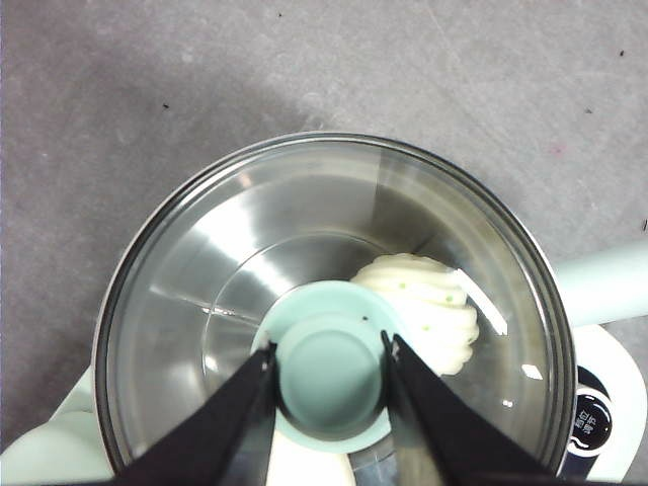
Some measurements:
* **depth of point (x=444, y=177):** 165 mm
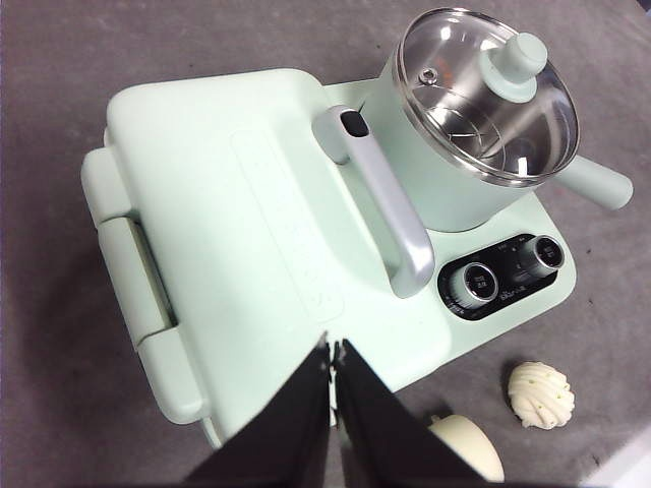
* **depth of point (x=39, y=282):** 327 mm
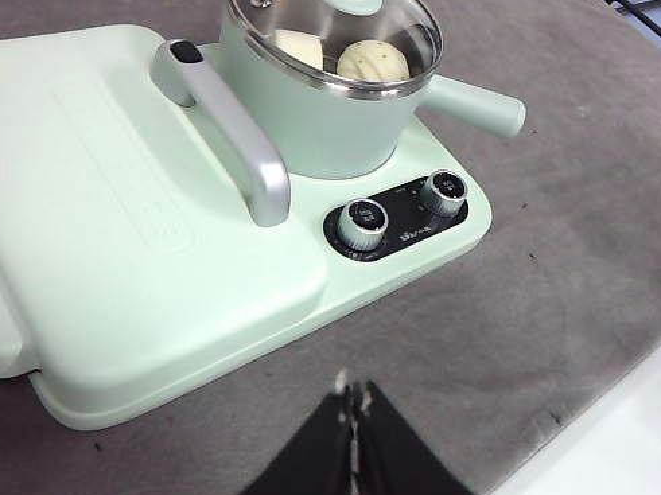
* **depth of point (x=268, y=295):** 343 mm
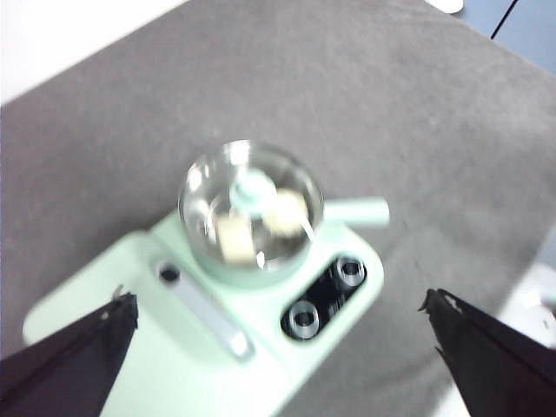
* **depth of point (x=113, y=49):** 717 mm
